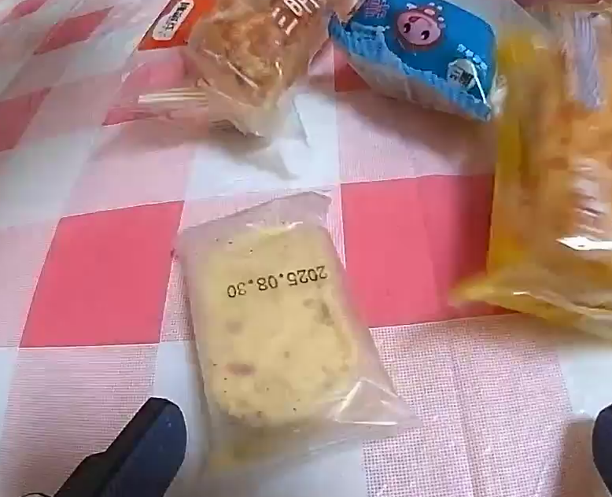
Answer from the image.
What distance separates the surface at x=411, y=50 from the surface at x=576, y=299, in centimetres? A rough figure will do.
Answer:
11 centimetres
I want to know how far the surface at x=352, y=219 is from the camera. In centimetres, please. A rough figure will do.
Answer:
16 centimetres
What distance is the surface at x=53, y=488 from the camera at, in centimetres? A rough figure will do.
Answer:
11 centimetres
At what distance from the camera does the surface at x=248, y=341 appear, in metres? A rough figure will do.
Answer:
0.13 metres
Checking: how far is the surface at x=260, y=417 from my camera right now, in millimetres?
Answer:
117 millimetres
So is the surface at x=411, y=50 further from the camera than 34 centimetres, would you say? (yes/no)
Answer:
no
